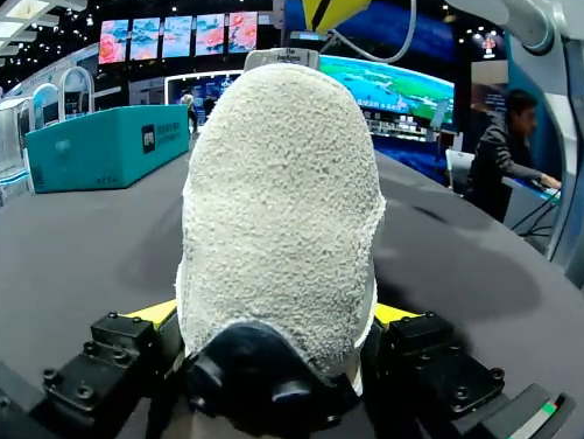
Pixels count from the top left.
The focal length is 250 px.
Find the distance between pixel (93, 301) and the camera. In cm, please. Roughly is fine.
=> 13
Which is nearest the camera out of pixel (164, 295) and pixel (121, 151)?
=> pixel (164, 295)
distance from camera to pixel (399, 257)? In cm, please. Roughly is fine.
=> 21
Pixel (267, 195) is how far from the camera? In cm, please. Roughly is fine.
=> 7
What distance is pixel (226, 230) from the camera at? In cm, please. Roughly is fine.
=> 7
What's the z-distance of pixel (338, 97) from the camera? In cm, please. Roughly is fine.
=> 7
